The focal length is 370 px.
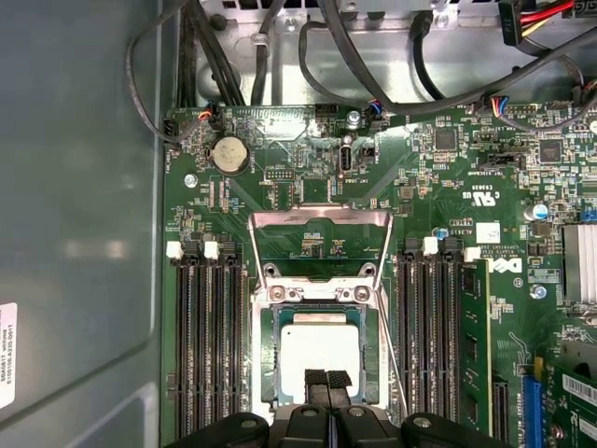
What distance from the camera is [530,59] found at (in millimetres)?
223

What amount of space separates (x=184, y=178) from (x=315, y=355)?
12.5 cm

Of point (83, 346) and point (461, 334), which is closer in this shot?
point (83, 346)

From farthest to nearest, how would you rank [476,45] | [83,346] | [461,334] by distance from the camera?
[476,45], [461,334], [83,346]

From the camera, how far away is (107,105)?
0.163 metres

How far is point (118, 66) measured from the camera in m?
0.172

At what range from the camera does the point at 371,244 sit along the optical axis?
0.208 meters

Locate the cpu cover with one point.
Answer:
(320, 217)

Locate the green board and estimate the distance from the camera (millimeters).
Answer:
(447, 187), 208 millimeters

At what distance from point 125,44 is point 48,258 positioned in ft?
0.370

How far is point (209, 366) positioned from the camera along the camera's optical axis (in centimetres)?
20.7

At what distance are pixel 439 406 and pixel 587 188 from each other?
0.146m

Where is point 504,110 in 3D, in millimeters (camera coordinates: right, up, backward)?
(117, 68, -208)

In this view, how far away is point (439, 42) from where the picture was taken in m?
0.226

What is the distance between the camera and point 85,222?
0.482ft

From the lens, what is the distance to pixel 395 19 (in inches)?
8.86

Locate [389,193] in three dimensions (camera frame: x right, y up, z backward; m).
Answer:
(0.052, 0.020, -0.209)

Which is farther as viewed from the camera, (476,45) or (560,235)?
(476,45)

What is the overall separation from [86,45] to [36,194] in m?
0.068
